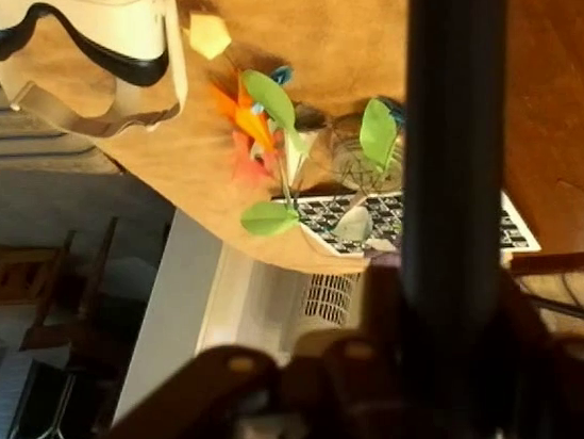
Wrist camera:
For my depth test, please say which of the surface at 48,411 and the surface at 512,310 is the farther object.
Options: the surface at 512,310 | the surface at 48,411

the surface at 48,411

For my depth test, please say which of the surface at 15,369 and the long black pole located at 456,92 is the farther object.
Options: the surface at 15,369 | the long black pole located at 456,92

the surface at 15,369

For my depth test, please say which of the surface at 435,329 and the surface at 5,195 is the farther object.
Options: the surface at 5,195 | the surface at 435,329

the surface at 5,195

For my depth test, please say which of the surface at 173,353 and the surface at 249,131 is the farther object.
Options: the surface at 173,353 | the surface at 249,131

the surface at 173,353

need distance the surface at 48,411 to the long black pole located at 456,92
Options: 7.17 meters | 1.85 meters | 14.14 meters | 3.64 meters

3.64 meters

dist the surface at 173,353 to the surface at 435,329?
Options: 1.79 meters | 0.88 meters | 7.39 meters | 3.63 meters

1.79 meters

